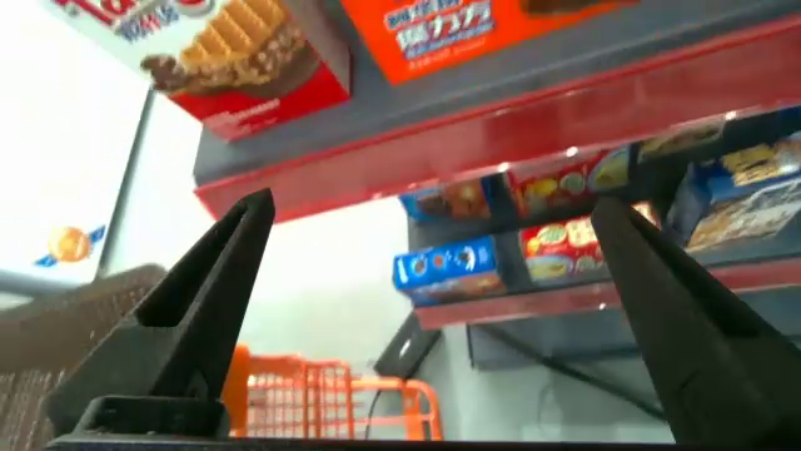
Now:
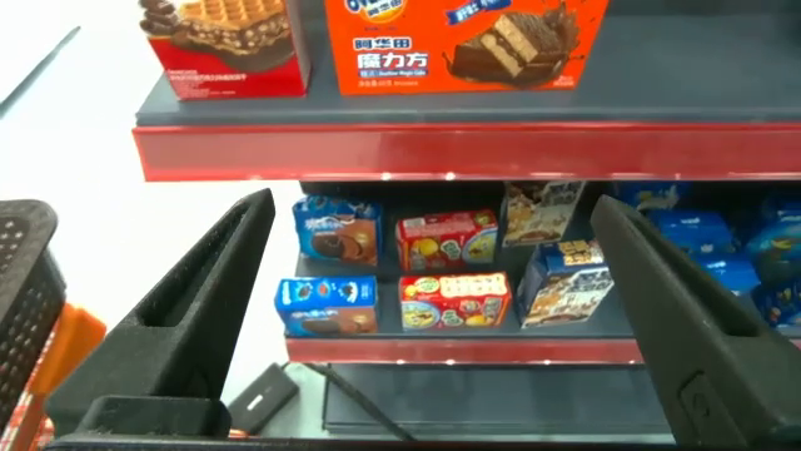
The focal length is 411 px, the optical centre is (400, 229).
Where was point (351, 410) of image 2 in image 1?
[497, 348]
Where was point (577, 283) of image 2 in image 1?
[758, 203]
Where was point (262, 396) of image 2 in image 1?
[410, 341]
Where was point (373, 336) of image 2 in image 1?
[502, 294]
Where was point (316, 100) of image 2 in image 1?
[365, 101]
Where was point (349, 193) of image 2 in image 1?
hidden
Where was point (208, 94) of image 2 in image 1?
[251, 129]
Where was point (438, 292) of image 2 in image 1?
[566, 241]
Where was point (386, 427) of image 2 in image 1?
[535, 360]
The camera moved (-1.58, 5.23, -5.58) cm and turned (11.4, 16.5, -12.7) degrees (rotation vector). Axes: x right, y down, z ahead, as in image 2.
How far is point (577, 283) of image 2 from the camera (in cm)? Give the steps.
Same point in image 1: (758, 203)
Lens distortion: small
Without the rotation = (758, 203) rotated by (-11.4, -16.5, 12.7) degrees = (583, 338)
Disparity in y = 338 - 283 = 55 px
Pixels from centre = 338 - 229 = 109 px
Depth = (focal length * move down - pixels from centre * move ahead) / disparity = (411 * 5.23 - 109 * (-5.58)) / 55 = (2149.53 - (-608.22)) / 55 = 2757.75 / 55 = 50.1 cm
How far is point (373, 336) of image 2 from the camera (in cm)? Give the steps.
Same point in image 1: (502, 294)
Lens distortion: small
Without the rotation = (502, 294) rotated by (-11.4, -16.5, 12.7) degrees = (358, 388)
Disparity in y = 388 - 336 = 52 px
Pixels from centre = 388 - 229 = 159 px
Depth = (focal length * move down - pixels from centre * move ahead) / disparity = (411 * 5.23 - 159 * (-5.58)) / 52 = (2149.53 - (-887.22)) / 52 = 3036.75 / 52 = 58.4 cm
